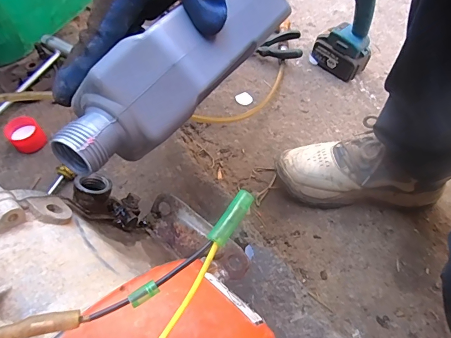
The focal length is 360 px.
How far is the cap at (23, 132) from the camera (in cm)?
43.6
